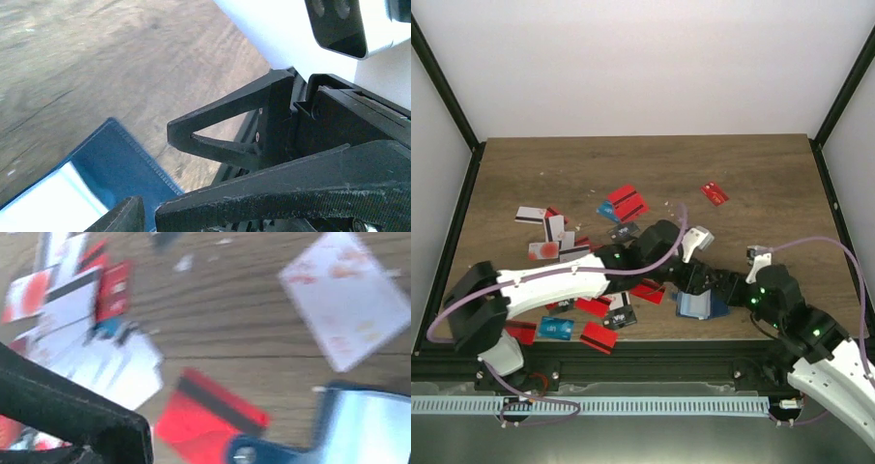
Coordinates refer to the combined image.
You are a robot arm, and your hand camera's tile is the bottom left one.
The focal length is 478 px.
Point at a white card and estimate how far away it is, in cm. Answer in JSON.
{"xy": [347, 294], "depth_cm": 28.6}
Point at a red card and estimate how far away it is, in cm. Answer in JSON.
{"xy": [207, 422], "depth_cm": 31.4}
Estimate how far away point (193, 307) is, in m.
0.362
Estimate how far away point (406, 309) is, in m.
0.260
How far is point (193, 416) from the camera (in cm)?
32.4
